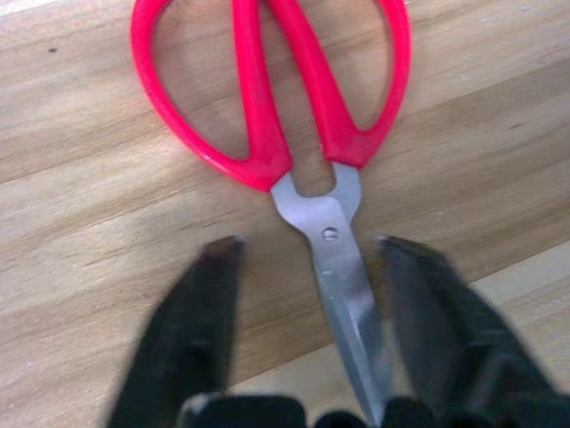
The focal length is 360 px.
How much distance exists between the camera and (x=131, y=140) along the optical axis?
113 mm

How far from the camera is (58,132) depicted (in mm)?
113

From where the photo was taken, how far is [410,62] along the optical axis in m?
0.123

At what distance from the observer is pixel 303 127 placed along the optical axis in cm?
11.6

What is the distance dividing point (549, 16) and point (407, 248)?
0.346 ft

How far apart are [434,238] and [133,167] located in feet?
0.317

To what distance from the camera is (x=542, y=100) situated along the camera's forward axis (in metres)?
0.124

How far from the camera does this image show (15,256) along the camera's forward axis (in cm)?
10.6

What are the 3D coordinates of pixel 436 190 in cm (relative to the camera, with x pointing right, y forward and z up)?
(4.8, 11.6, 0.8)

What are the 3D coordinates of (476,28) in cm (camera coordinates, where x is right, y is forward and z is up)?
(6.8, 12.7, 6.6)

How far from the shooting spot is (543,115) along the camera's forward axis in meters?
0.123

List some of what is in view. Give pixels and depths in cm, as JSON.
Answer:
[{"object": "red-handled scissors", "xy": [260, 107], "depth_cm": 11.0}]

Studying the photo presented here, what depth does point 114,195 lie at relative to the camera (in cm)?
11.0

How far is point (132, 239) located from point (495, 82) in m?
0.131
